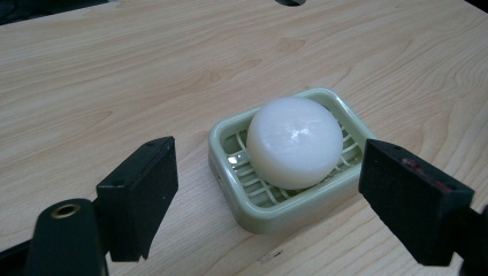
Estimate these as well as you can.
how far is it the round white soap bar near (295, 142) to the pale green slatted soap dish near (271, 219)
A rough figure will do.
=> 5 centimeters
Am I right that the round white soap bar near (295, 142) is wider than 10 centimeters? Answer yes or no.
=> no
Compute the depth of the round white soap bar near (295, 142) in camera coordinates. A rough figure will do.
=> 16 centimeters
